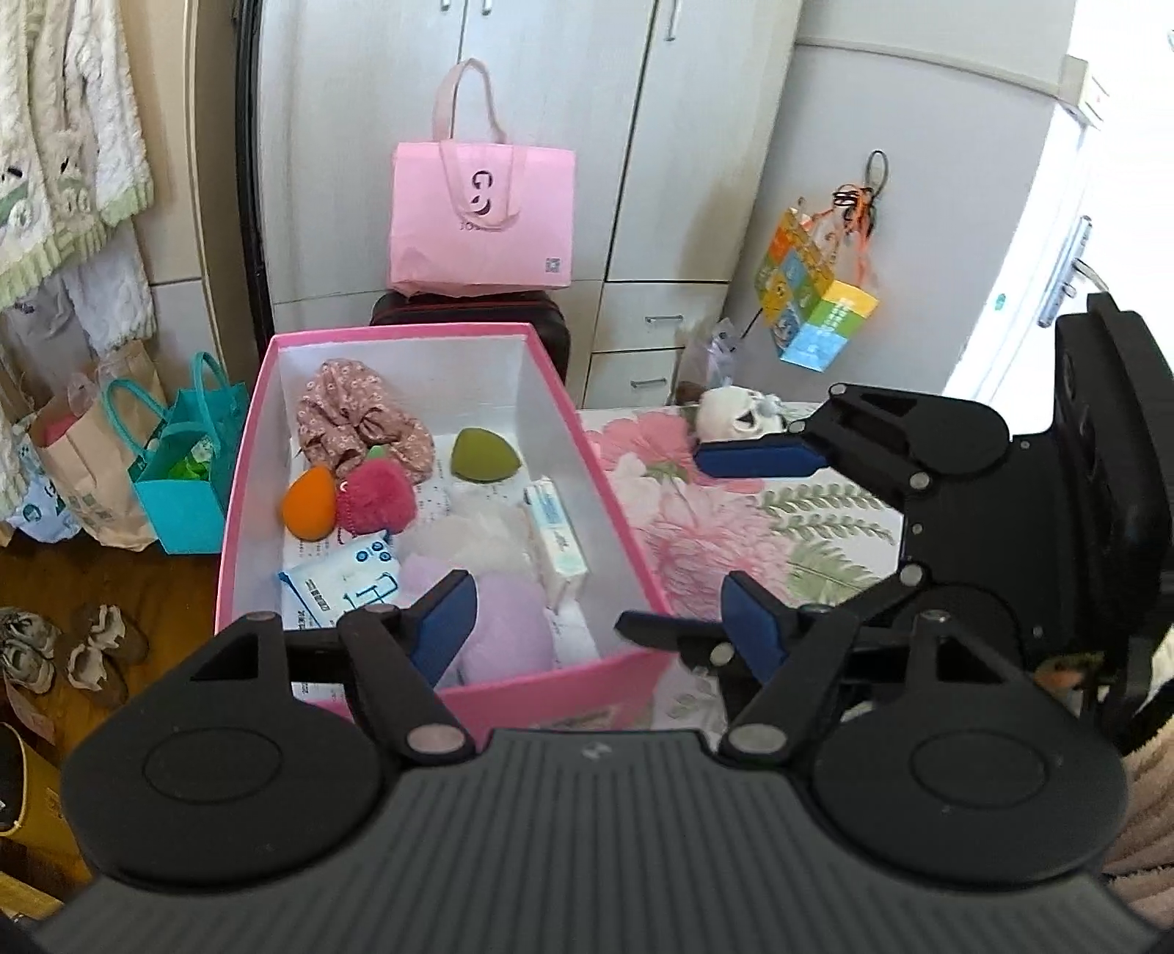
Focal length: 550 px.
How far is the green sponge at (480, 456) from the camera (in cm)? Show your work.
Real size: about 5.4 cm
Edge pixels: (452, 447), (518, 469)
Size in pixels = sqrt((518 - 452)^2 + (469 - 447)^2) = 70 px
Distance = focal length * real size / size in pixels = 550 * 5.4 / 70 = 42.4 cm
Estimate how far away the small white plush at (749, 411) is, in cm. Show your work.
Real size: about 7.9 cm
Edge pixels: (695, 416), (782, 409)
Size in pixels = sqrt((782 - 695)^2 + (416 - 409)^2) = 87 px
Distance = focal length * real size / size in pixels = 550 * 7.9 / 87 = 49.9 cm
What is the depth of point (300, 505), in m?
0.327
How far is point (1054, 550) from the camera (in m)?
0.117
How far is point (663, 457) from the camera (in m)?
0.495
